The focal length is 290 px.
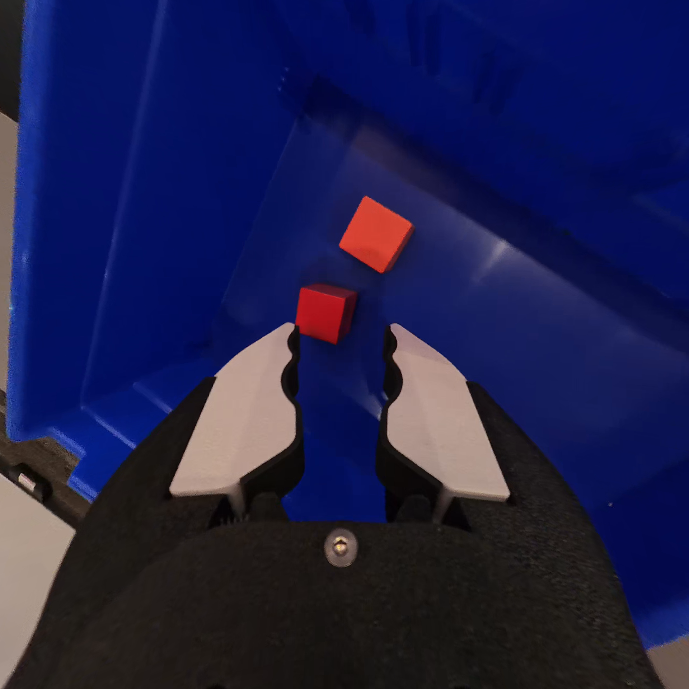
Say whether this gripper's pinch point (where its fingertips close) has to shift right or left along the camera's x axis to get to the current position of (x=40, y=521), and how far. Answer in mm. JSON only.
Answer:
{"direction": "left", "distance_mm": 1947}

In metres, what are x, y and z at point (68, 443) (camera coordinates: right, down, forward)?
(-0.129, 0.047, 0.135)

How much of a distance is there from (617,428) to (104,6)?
0.834 feet

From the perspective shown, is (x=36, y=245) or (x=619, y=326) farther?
(x=619, y=326)

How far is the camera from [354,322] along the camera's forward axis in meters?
0.176

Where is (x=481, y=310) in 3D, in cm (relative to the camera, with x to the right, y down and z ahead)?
(7.3, -1.8, 15.4)

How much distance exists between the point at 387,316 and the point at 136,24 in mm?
141

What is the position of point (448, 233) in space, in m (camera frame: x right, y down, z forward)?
(0.053, -0.057, 0.147)

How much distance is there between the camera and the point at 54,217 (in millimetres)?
92

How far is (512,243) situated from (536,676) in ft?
0.490

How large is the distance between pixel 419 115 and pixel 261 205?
0.095 meters

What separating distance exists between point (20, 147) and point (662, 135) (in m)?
0.161

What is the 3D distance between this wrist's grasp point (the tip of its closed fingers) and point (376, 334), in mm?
36

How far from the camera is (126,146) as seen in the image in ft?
0.315

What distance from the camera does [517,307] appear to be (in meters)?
0.148

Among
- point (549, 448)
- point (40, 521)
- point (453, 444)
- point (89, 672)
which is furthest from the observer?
point (40, 521)

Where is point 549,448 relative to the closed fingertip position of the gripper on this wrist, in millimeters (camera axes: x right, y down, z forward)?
(119, 67, 21)

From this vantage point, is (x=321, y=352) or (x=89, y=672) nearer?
(x=89, y=672)

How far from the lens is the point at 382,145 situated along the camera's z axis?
14.4cm

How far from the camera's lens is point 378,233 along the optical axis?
0.132m

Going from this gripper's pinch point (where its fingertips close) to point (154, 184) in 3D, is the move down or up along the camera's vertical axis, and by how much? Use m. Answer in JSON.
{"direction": "up", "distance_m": 0.054}

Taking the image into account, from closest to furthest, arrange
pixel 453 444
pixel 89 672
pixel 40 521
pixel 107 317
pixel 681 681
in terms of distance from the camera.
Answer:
1. pixel 89 672
2. pixel 453 444
3. pixel 107 317
4. pixel 681 681
5. pixel 40 521

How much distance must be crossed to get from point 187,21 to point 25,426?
16.9 cm

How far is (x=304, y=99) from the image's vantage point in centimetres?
14.6

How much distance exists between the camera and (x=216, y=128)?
0.387 ft

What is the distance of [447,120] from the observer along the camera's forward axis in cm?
10.9
